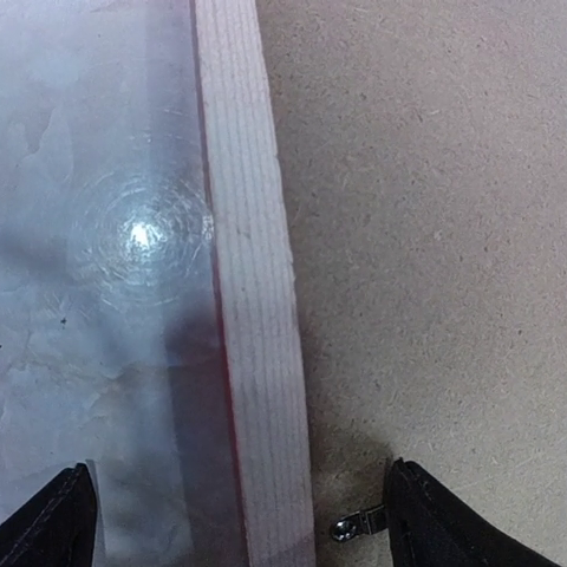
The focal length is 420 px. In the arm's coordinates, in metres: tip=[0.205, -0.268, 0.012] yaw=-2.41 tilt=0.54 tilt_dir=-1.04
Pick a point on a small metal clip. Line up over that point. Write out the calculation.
Small metal clip: pixel (365, 522)
Spot straight below the gripper: (238, 490)
Error right in the image ≈ 0.035 m
Error up in the image ≈ -0.014 m
Image right, in the arm's axes = (cos(yaw), sin(yaw)) = (cos(-2.41), sin(-2.41)) = (-0.744, -0.668)
Image up, in the arm's axes = (-sin(yaw), cos(yaw)) = (0.668, -0.744)
Move = error right × image right + error up × image up = 0.035 × (-0.744, -0.668) + (-0.014) × (0.668, -0.744) = (-0.035, -0.013) m
Goal = tip + move = (0.205, -0.268) + (-0.035, -0.013) = (0.170, -0.281) m
Length of the move = √((-0.035)² + (-0.013)²) = 0.037 m
Lined up before moving (within 0.02 m)? 0.037 ≥ 0.02, so no
